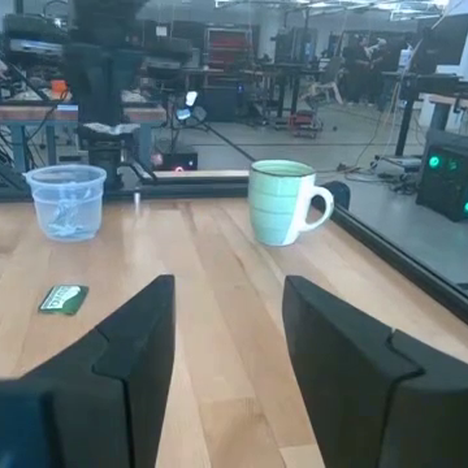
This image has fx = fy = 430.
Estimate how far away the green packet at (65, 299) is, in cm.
46.3
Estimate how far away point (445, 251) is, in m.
2.801
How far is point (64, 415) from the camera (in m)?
0.037
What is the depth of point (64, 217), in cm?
57.1
